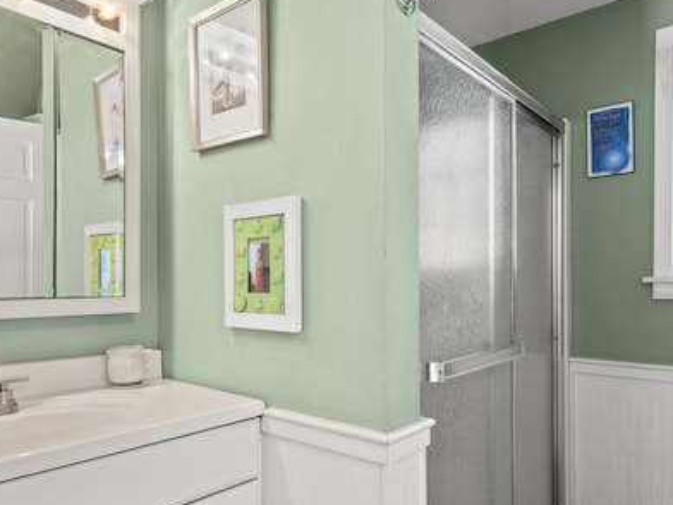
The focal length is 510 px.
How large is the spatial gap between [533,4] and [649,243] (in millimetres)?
1155

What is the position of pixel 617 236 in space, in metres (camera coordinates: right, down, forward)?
(1.21, -0.07, 2.07)

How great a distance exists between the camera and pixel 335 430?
111 centimetres

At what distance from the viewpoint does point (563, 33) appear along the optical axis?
2288mm

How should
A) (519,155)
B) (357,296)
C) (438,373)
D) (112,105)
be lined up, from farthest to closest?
(519,155) > (112,105) > (438,373) > (357,296)

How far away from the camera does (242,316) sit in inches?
53.1

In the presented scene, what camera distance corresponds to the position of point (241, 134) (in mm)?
1373

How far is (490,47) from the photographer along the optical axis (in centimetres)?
258

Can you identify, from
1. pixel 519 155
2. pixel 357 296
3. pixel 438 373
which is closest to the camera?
pixel 357 296

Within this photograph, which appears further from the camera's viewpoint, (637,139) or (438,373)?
(637,139)

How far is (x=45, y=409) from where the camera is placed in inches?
51.2

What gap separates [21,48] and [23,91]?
11cm

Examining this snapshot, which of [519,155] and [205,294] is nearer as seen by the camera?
[205,294]

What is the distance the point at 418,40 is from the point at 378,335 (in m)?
0.70

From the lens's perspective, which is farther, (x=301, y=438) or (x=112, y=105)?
(x=112, y=105)

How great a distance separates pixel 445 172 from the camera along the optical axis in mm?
1483

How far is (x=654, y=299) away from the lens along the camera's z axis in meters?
1.94

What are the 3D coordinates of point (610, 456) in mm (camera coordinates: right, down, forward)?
(1187, 881, 2013)

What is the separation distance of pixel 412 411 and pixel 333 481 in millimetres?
237

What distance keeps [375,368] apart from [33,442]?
2.15 feet

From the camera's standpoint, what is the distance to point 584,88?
2.20 meters

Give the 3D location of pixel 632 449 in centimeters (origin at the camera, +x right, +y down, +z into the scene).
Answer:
(125, 83, 195)

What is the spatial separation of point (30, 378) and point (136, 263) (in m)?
0.41
